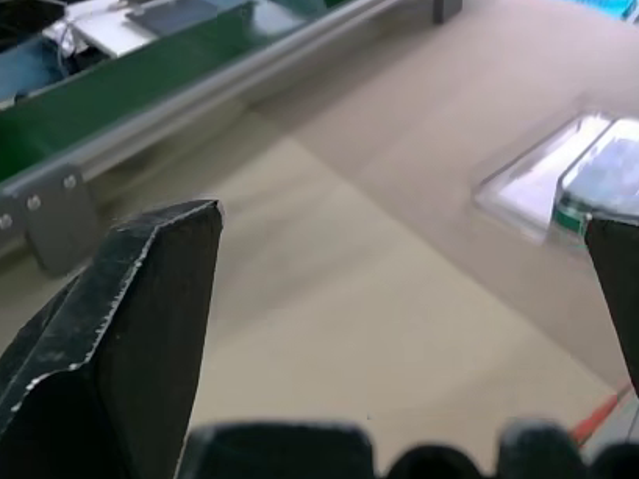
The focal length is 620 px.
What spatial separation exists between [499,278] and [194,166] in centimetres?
24.7

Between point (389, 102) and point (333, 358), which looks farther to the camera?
point (389, 102)

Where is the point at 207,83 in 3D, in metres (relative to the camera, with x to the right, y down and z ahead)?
(-0.076, -0.107, 0.420)

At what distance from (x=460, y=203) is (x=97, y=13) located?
0.792 m

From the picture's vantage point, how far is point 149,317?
72mm

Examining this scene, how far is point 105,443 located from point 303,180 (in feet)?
1.300

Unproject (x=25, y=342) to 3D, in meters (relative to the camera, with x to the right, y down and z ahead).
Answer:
(-0.029, 0.010, 0.064)

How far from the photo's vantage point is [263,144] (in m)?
0.494

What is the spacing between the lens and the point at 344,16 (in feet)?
1.655

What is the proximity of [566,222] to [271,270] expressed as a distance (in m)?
0.186

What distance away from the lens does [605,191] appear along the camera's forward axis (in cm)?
37.5

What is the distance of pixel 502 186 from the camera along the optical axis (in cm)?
42.6

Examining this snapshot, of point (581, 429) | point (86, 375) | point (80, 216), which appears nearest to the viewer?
point (86, 375)

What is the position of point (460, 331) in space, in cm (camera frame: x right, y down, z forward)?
(7.6, 4.9, 33.1)

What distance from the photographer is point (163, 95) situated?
0.404 meters

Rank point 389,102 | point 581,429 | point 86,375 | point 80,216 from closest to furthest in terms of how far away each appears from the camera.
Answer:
1. point 86,375
2. point 581,429
3. point 80,216
4. point 389,102

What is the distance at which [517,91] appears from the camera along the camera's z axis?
53.0cm

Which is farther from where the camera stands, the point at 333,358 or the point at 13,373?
the point at 333,358

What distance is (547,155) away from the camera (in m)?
0.450

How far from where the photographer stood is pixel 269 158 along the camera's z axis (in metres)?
0.480

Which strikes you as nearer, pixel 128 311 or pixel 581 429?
pixel 128 311

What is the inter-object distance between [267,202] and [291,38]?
13.4 cm

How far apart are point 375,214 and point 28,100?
23.7 centimetres
